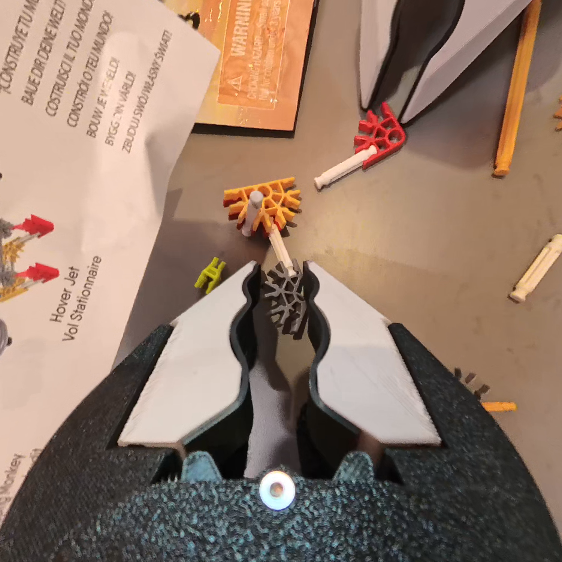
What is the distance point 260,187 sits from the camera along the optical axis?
0.510 ft

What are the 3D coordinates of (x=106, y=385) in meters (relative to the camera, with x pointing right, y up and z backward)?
(-0.043, -0.026, -0.074)

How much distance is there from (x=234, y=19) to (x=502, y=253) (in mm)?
179

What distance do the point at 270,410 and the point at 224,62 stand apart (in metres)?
0.184

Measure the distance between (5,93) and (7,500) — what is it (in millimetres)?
71

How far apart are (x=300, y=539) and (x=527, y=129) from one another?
187 mm

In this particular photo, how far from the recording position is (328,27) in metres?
0.170

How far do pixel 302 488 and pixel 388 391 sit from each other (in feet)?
0.106

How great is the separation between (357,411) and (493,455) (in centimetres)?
2.7

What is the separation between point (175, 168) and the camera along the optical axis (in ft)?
0.581

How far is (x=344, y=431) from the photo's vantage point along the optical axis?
0.065m

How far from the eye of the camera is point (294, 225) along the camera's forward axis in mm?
160

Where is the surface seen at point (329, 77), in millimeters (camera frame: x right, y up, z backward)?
(26, 107, -167)

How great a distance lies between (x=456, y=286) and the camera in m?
0.142

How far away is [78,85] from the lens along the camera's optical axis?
0.178 ft

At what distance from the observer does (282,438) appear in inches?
5.82

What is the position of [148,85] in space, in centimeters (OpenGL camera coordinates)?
(-2.5, 3.7, -6.0)

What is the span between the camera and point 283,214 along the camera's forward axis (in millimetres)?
155
